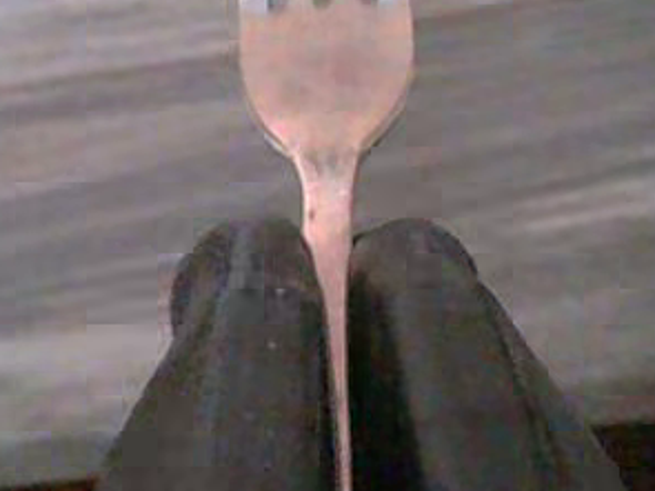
Q1. Distance to the surface at (x=143, y=161) exceeds distance to the surface at (x=283, y=334) by how much (millimetres)?
A1. ~218 mm.

Q2. is the fork @ (x=327, y=76) closer than 50 mm to the camera
A2. No.

Q3. How far is the surface at (x=507, y=241) from where the picture was taken (millimetres)?
A3. ~246 mm.

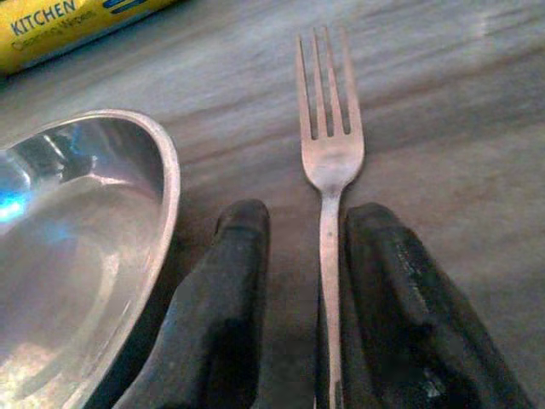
Q4. Distance to the fork @ (x=329, y=162) exceeds distance to the surface at (x=220, y=227) by how much (millimetres)?
A4. ~26 mm.

Q5. is the surface at (x=454, y=217) closer than 62 mm to the camera
A5. No.

Q6. How far is the surface at (x=476, y=239) from where the picture was taken (millimetres)?
A6. ~85 mm.

